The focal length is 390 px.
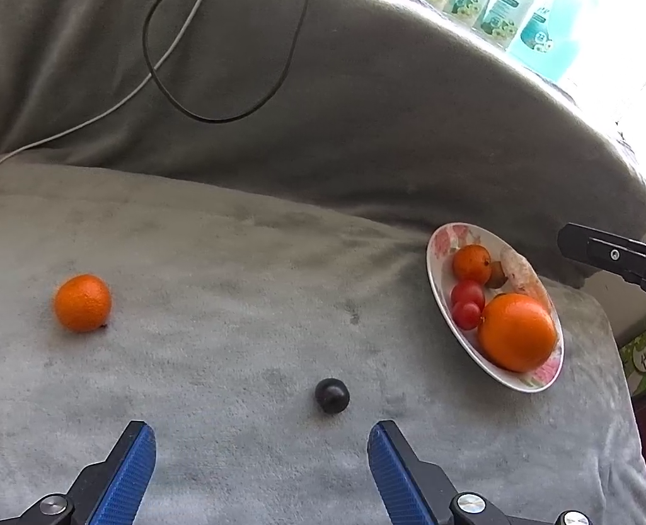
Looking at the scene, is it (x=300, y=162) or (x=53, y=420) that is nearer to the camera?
(x=53, y=420)

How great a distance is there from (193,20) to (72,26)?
9.9cm

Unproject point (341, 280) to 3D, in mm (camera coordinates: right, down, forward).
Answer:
(15, 15, 313)

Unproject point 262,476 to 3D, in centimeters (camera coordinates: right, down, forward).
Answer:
(-3.2, 12.3, 19.7)

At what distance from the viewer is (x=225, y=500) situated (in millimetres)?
179

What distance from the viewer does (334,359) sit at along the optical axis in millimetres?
265

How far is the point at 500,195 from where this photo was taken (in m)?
0.395

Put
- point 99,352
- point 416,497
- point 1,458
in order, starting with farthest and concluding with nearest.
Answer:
1. point 99,352
2. point 1,458
3. point 416,497

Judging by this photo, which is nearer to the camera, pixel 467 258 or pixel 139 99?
pixel 139 99

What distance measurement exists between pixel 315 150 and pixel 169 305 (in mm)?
197

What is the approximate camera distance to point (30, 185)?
0.257 meters

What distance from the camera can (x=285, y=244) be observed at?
31.5 centimetres

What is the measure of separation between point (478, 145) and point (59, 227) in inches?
14.80

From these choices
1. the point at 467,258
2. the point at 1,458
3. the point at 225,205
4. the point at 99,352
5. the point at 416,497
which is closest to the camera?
the point at 416,497

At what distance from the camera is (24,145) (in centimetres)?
28.5

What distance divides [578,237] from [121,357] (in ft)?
0.895

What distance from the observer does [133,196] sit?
28.9 centimetres

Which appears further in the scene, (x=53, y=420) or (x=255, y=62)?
(x=255, y=62)

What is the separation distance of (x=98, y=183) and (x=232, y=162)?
4.89 inches

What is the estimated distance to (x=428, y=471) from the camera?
0.084 metres

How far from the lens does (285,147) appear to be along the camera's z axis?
13.61 inches

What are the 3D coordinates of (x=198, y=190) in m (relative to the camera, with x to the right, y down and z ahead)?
(-0.104, -0.064, 0.317)

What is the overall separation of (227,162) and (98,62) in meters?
0.154
